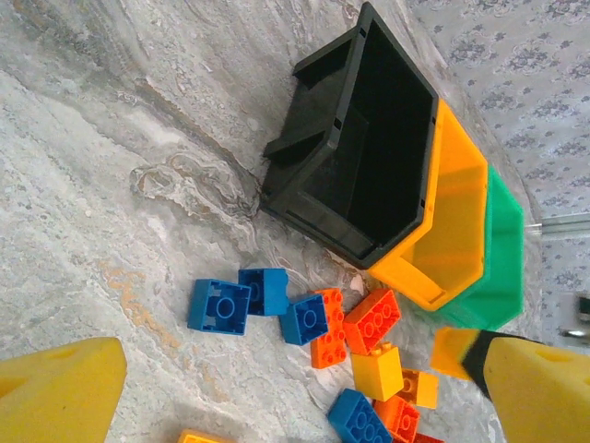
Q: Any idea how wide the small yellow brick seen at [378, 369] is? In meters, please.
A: About 0.044 meters
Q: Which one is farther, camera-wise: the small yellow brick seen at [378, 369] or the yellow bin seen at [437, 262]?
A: The yellow bin
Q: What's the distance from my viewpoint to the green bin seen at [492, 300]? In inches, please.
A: About 17.9 inches
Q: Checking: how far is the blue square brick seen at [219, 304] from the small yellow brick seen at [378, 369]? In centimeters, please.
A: About 16.1 centimeters
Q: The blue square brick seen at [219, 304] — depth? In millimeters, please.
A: About 234 millimeters
